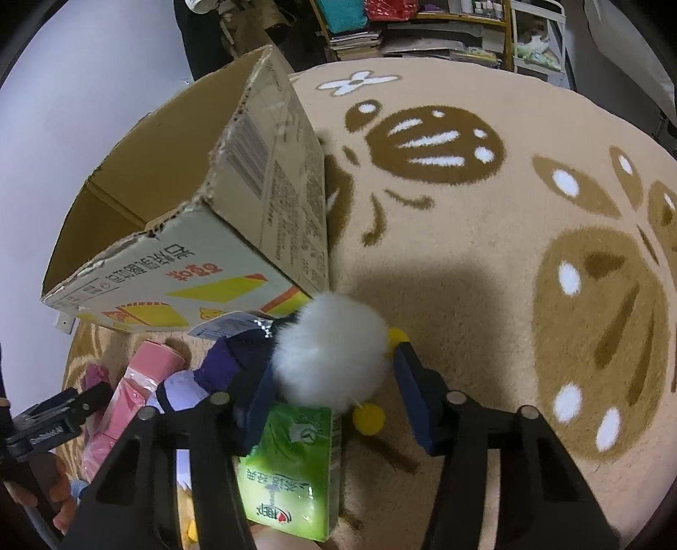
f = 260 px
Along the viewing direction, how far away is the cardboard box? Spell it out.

six centimetres

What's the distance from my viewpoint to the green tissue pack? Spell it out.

nine centimetres

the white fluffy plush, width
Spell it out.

five centimetres

